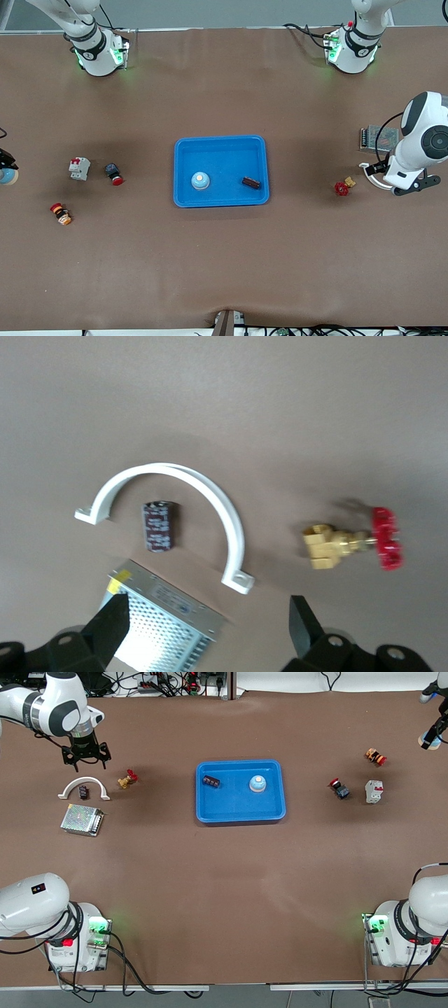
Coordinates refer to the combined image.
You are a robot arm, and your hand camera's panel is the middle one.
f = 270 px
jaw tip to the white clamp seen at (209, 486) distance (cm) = 12.1
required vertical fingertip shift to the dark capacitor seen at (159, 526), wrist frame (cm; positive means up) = 3.5
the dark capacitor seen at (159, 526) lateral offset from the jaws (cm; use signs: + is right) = -5.5
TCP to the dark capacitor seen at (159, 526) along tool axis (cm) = 10.4
